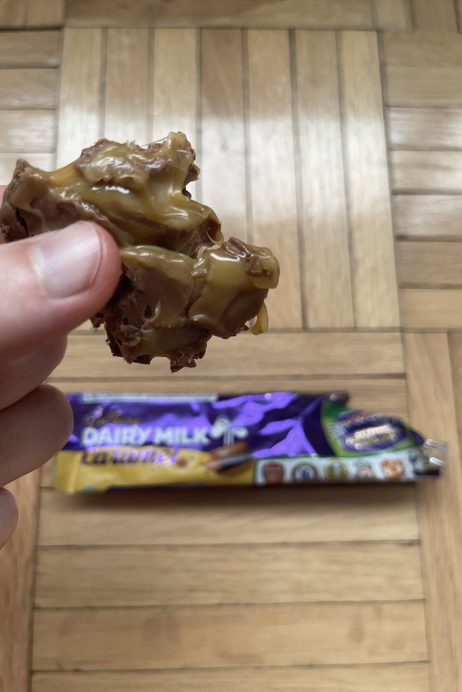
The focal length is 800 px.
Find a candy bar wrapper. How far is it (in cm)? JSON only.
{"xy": [235, 441], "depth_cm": 34.0}
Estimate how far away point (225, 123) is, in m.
0.381
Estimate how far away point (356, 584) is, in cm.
33.6
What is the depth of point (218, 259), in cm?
22.1
